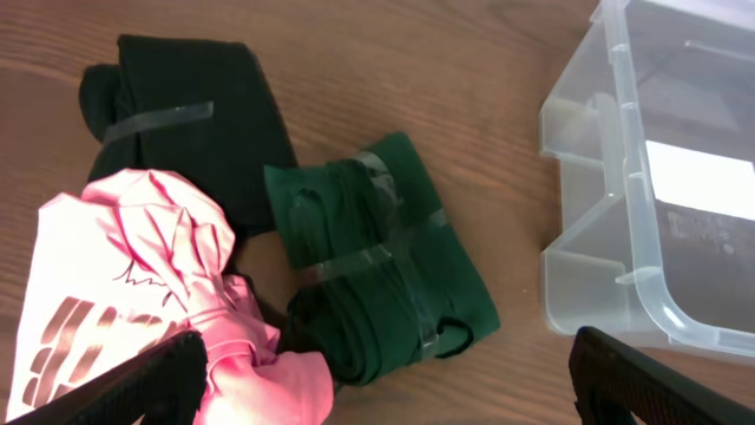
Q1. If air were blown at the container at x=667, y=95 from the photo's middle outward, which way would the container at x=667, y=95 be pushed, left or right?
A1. right

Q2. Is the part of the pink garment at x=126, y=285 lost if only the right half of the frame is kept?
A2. yes

